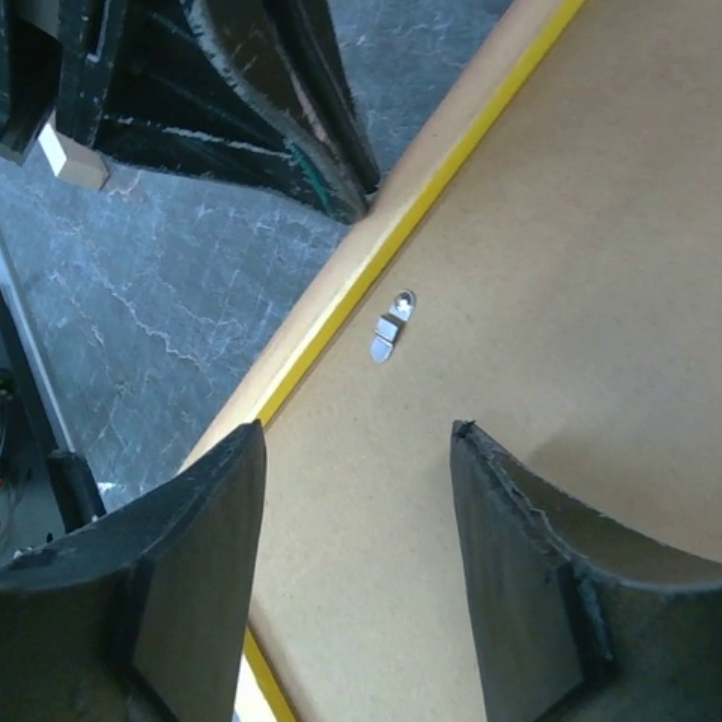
How much lateral travel brings the tool tip in line with the small metal clip, in mm? Reply in plain English.
Looks like 10 mm to the right.
how far ahead of the gripper tips is the small metal clip along its axis
Answer in mm. Reply in plain English.
Approx. 55 mm.
